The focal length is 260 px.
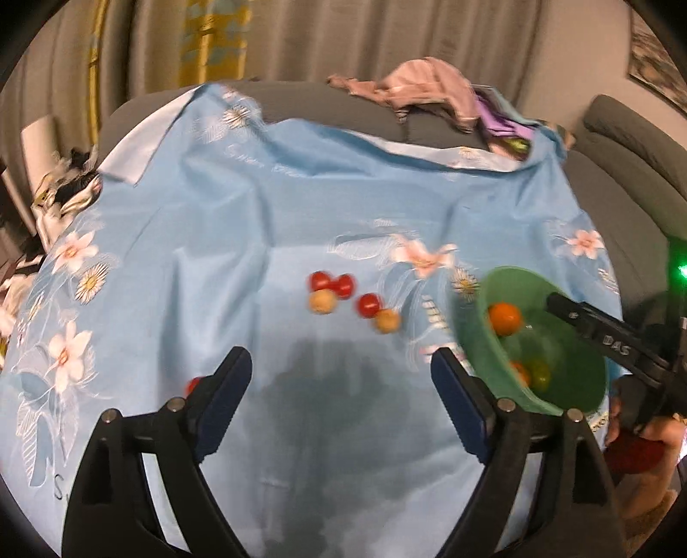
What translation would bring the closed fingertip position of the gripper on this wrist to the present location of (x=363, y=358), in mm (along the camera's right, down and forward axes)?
(19, 42, 122)

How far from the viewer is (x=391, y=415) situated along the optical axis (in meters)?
0.208

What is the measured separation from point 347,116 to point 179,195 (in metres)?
0.390

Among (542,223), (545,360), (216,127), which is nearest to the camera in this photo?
(545,360)

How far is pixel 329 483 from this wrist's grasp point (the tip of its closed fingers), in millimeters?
119

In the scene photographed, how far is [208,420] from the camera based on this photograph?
0.214ft

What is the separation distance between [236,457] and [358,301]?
0.659 feet

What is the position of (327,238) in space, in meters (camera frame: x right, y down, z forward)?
(-0.021, -0.056, 0.342)

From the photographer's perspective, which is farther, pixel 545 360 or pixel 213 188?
pixel 213 188

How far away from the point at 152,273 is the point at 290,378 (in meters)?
0.225

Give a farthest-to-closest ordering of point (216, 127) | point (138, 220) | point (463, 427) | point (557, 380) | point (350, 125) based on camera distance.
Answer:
point (350, 125) > point (216, 127) > point (138, 220) > point (557, 380) > point (463, 427)

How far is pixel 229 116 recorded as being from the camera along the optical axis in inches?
16.78

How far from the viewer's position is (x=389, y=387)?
0.230 m

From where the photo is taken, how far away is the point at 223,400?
7.7cm

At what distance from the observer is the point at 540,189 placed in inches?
22.52

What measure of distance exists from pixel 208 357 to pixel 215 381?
0.549 feet

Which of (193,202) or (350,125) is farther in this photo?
(350,125)

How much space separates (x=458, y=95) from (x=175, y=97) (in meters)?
0.661

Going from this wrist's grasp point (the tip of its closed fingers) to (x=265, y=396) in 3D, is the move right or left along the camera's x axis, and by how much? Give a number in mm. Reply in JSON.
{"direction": "left", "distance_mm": 68}

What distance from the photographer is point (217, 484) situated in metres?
0.138

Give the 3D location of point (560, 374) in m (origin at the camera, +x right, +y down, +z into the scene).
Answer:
(0.287, 0.124, 0.244)

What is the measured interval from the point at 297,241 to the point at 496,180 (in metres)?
0.555

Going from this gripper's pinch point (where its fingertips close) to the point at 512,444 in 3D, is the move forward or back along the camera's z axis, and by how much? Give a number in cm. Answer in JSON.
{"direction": "back", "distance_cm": 8.1}

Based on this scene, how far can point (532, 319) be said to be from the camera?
299 millimetres

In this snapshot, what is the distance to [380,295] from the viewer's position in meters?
0.313

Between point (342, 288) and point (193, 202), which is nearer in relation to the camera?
point (342, 288)

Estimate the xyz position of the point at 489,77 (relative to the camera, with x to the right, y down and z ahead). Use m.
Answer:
(0.731, -1.028, 0.870)
